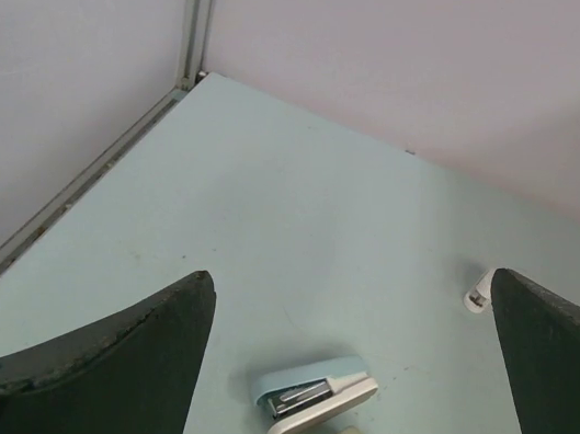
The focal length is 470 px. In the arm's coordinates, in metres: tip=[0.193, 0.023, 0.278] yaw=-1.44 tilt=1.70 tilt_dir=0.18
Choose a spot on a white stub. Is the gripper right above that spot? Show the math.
White stub: at (477, 292)
Where the gripper would land: below the image
Offset right in the image ≈ 0.241 m
Offset up in the image ≈ 0.259 m
Image right, in the arm's axes = (cos(yaw), sin(yaw)) = (cos(-1.44), sin(-1.44)) = (0.130, -0.991)
Image up, in the arm's axes = (-sin(yaw), cos(yaw)) = (0.991, 0.130)
Move = offset right × image right + offset up × image up = 0.241 × (0.130, -0.991) + 0.259 × (0.991, 0.130) = (0.288, -0.205) m
Goal = tip + move = (0.193, 0.023) + (0.288, -0.205) = (0.481, -0.182) m
Distance to move = √(0.288² + (-0.205)²) = 0.354 m
Lined up (within 0.02 m)? 0.354 ≥ 0.02, so no
